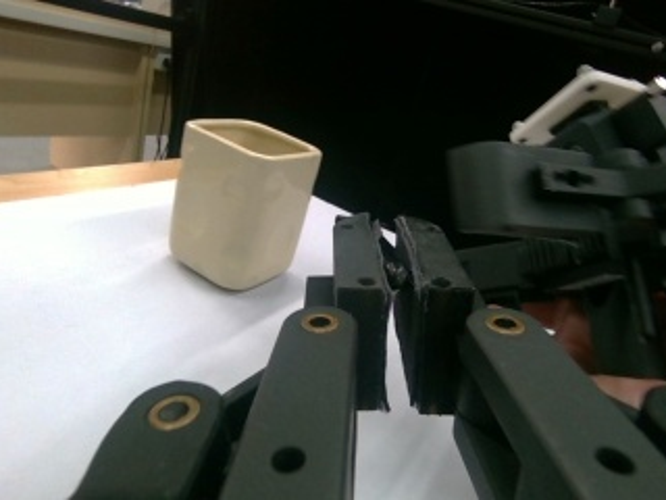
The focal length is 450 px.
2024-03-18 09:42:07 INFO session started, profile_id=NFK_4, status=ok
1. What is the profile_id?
NFK_4
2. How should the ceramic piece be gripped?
Gently, by its sides
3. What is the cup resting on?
The cup is on a white surface.
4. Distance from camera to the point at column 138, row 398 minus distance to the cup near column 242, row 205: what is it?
-9.6 inches
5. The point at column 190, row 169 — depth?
12.5 inches
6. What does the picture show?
A black robotic gripper is near a cream-coloured, squarish cup on a white surface, with other dark mechanical parts to the right.
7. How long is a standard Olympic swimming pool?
An Olympic swimming pool is 50 metres long.
